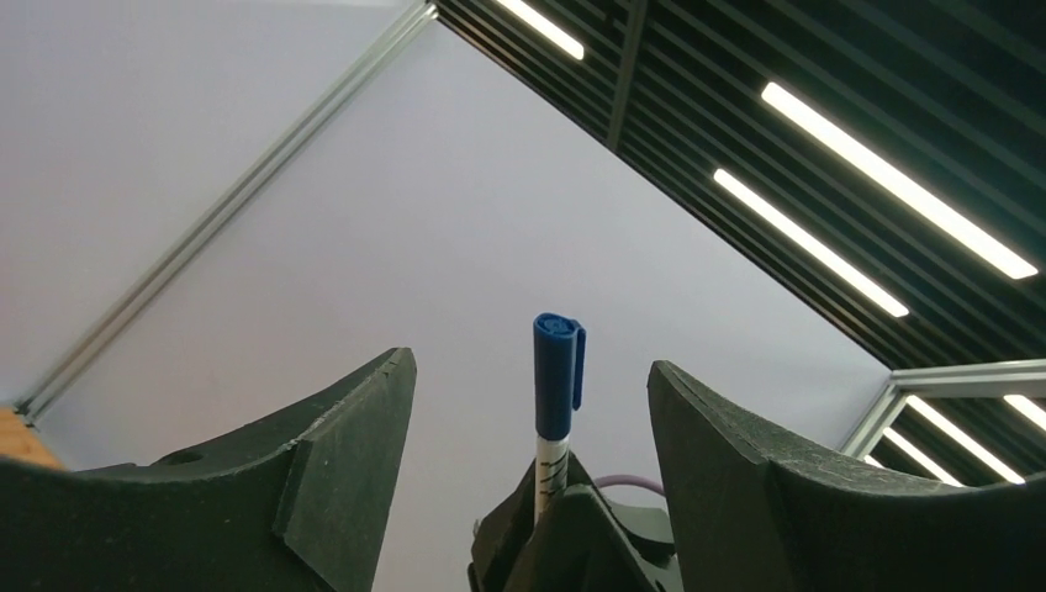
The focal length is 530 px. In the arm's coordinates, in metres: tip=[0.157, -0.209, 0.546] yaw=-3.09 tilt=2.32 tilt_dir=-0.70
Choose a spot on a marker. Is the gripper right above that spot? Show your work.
Marker: at (556, 329)
Going straight down, the gripper lands at: (529, 367)
Error right in the image ≈ -0.001 m
Error up in the image ≈ -0.010 m, after correcting for the viewing angle (in raw pixels, the point is above the landing spot)
Image right, in the arm's axes = (cos(yaw), sin(yaw)) = (cos(-3.09), sin(-3.09)) = (-0.999, -0.052)
Image up, in the arm's axes = (-sin(yaw), cos(yaw)) = (0.052, -0.999)
Move = error right × image right + error up × image up = -0.001 × (-0.999, -0.052) + (-0.010) × (0.052, -0.999) = (0.000, 0.010) m
Target = tip + move = (0.157, -0.209) + (0.000, 0.010) = (0.157, -0.199) m
Distance to move = √(0.000² + 0.010²) = 0.010 m
Lined up (within 0.02 m)? 0.010 < 0.02, so yes
